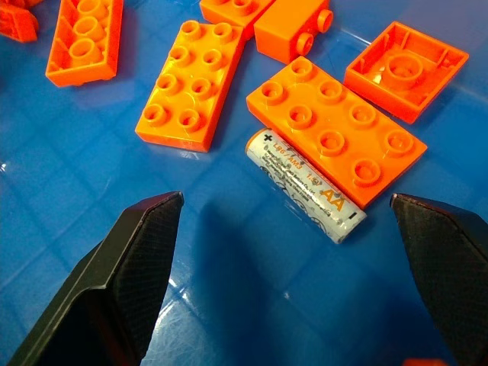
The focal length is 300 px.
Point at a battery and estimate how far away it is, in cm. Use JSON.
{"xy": [305, 185], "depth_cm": 10.2}
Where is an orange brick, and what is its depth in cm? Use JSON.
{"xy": [335, 139], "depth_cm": 10.9}
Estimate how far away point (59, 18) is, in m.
0.148
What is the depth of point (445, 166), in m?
0.108
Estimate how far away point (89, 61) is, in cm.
14.0
